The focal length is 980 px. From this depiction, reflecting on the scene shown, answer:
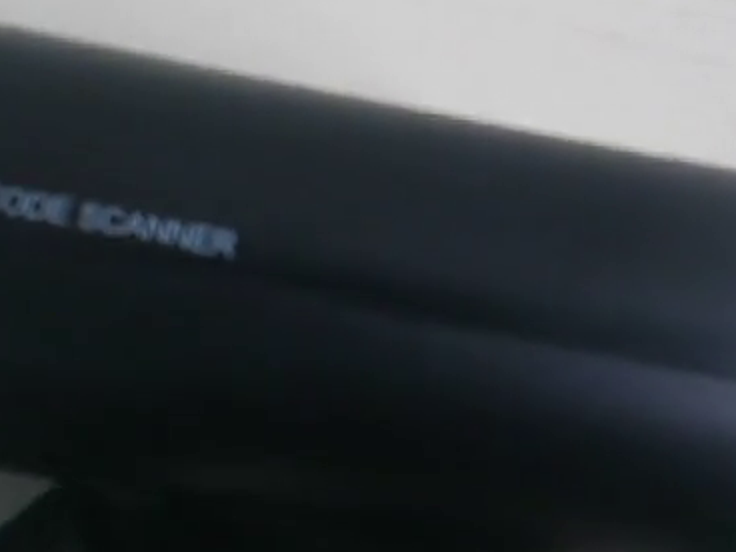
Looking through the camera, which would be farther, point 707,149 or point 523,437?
point 707,149

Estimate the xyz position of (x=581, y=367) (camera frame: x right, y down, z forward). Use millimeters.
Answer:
(17, 7, 78)

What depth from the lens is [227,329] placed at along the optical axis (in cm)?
7.6

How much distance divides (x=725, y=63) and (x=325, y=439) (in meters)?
0.101

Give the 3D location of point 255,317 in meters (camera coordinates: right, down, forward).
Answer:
(-0.009, 0.003, 0.077)

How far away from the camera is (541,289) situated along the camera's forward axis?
78mm

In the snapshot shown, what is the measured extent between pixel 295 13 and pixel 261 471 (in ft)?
0.296

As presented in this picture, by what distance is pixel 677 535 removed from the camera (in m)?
0.082

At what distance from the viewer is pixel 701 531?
0.081 m

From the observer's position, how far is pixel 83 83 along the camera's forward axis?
0.083m

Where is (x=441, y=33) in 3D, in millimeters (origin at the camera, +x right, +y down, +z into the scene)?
(11, -37, 151)

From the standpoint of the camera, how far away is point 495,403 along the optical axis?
0.078 metres

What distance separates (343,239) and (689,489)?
0.112ft

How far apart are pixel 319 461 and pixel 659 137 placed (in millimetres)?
88

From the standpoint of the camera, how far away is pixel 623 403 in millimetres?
78

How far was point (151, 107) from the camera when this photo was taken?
0.270ft

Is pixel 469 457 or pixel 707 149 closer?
pixel 469 457

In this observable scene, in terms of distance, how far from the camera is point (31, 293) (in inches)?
3.00

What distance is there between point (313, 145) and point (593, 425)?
3.2 centimetres

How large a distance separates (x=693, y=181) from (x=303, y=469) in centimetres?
4.2

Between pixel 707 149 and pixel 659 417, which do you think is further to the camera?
pixel 707 149
